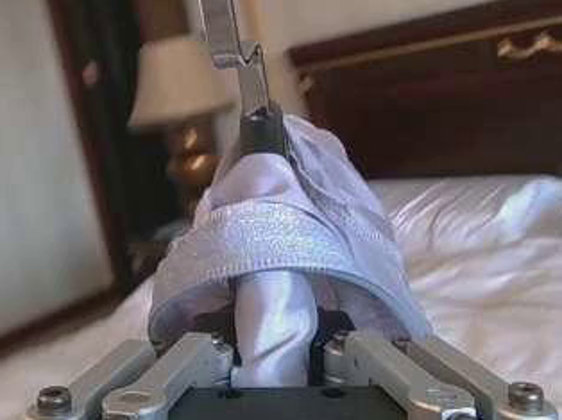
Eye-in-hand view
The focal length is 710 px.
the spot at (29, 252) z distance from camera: 3.8 metres
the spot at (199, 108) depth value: 2.7 metres
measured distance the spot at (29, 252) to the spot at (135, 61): 1.2 metres
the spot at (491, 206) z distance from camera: 1.9 metres
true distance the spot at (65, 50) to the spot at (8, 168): 0.7 metres
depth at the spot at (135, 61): 3.8 metres
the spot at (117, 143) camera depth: 4.0 metres
